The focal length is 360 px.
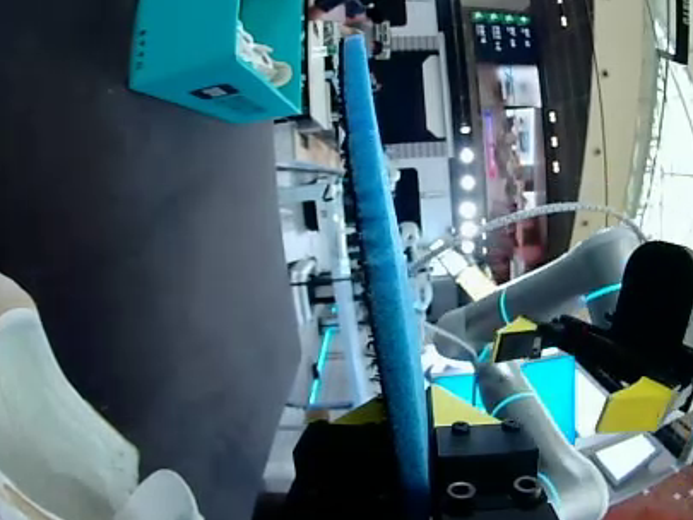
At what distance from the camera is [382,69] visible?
5.931 m

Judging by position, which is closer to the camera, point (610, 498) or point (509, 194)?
point (610, 498)

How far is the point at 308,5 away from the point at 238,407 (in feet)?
6.533

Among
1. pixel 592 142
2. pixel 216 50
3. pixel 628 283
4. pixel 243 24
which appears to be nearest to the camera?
pixel 628 283

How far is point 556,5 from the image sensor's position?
14.999ft

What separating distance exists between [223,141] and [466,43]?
22.018 feet

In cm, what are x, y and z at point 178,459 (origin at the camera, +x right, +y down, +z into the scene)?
(-21.7, 23.8, 36.1)

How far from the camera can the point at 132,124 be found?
1.121 ft

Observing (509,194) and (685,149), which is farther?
(509,194)

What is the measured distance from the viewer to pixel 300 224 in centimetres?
413.6

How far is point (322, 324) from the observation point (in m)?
5.257

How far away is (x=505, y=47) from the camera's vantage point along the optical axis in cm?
548.5

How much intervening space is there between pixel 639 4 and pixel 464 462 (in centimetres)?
654.6

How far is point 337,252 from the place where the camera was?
2272mm

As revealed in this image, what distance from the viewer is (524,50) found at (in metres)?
5.432

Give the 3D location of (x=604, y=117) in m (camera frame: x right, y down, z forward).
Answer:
(3.917, -2.264, 4.248)

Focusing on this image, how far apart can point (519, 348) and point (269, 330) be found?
675 mm
